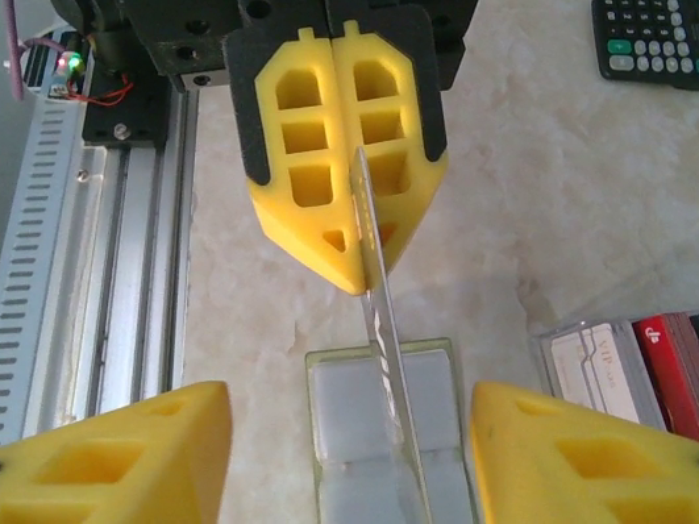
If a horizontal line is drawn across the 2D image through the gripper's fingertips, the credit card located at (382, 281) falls above it.
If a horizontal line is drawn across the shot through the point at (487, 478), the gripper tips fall above it.
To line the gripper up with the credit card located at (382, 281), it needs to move 0.7 centimetres right.
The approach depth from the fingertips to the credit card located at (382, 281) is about 2.4 centimetres.
